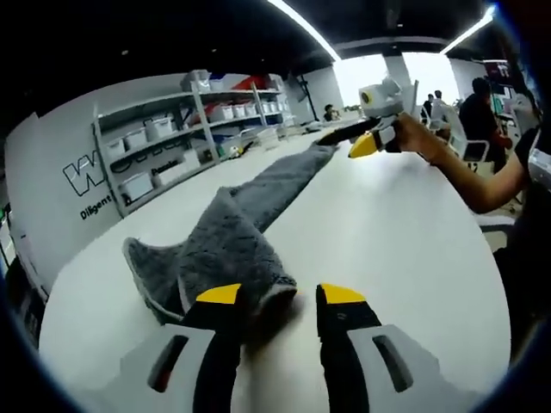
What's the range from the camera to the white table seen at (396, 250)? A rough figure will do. The depth is 5 inches.
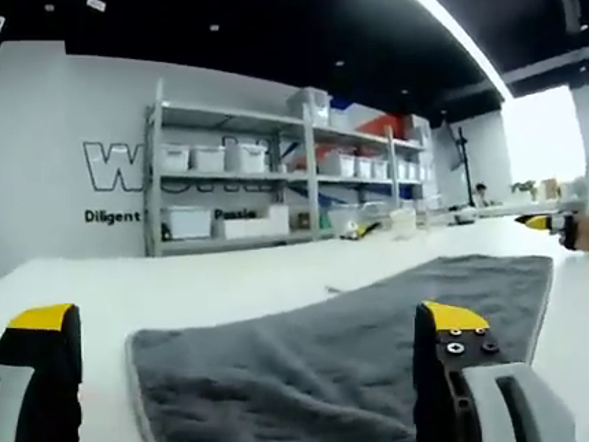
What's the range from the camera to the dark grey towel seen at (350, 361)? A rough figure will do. The depth is 10 inches.
